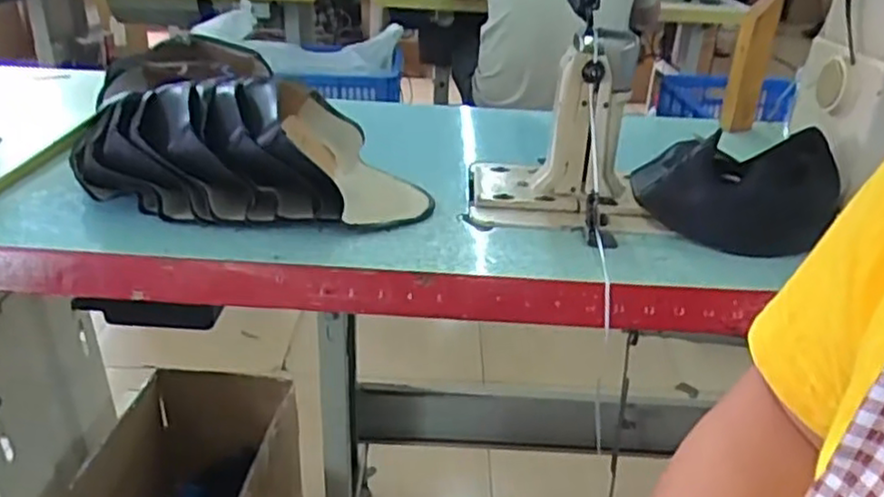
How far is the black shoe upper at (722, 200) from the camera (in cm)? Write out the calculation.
Edges: (632, 193), (840, 189)
Actual span ≈ 21.2 cm
Span in pixels = √((840 - 632)² + (193 - 189)²) = 208 px
Focal length ≈ 690 px
Distance = focal length · actual span / span in pixels = 690 · 21.2 / 208 = 70.3 cm
